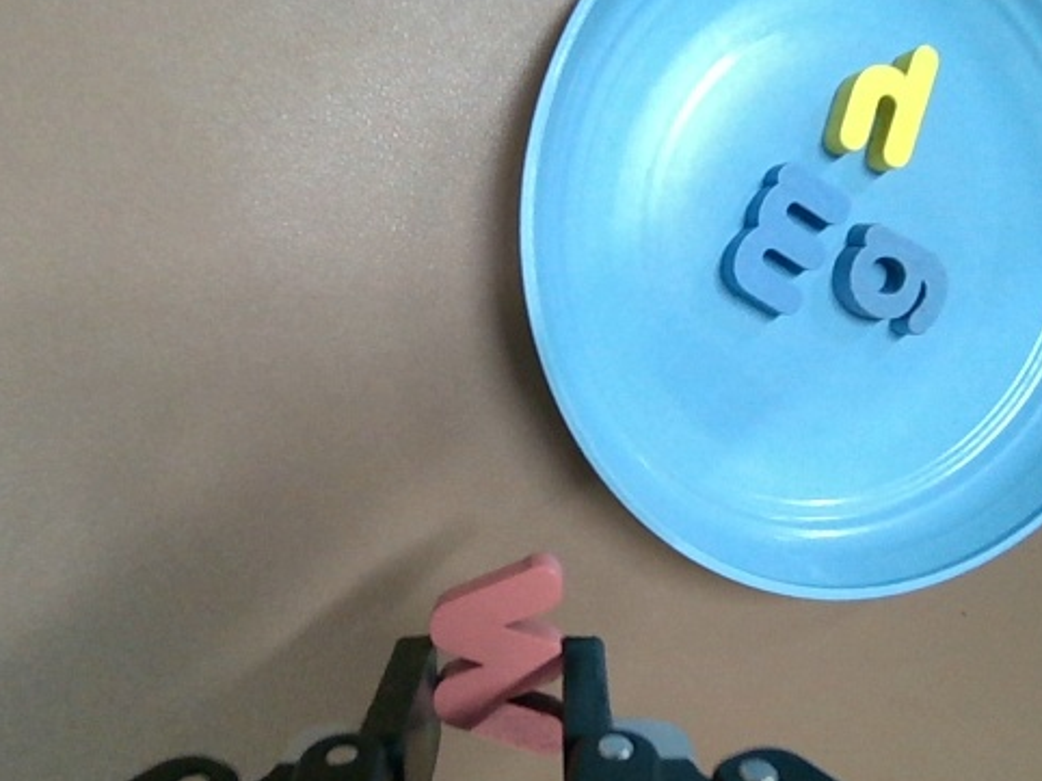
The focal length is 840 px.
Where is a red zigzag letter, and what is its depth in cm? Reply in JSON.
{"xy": [509, 652], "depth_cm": 14.7}
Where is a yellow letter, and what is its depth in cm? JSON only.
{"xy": [883, 100], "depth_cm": 22.7}
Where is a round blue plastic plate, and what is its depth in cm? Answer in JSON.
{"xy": [816, 451], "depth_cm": 24.0}
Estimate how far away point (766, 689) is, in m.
0.254
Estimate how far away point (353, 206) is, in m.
0.205
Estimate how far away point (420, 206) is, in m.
0.209
